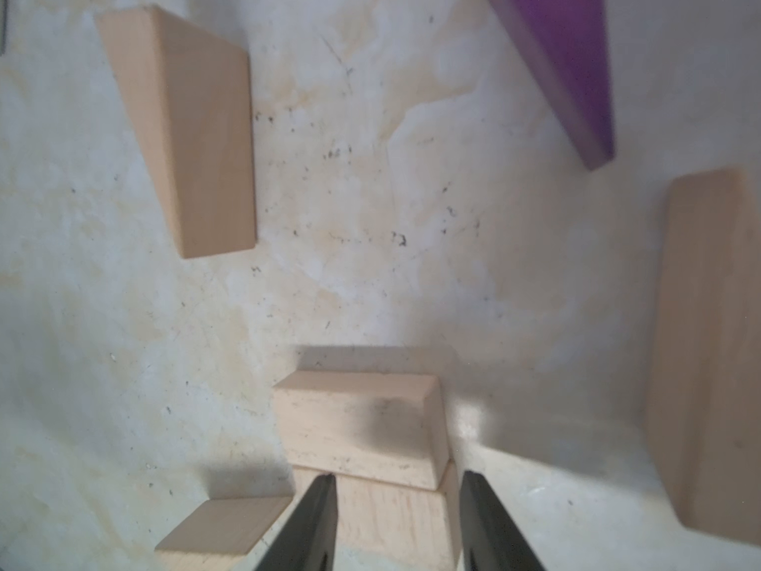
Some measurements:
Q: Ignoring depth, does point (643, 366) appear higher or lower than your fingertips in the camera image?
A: Higher.
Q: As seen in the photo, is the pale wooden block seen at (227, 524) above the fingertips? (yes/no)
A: No.
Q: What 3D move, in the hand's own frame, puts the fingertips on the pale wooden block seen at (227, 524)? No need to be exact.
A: Left 8 centimeters; down 7 centimeters; forward 3 centimeters.
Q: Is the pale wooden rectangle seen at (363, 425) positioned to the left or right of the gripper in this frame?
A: Left.
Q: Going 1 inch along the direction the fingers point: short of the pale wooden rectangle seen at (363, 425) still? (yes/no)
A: No.
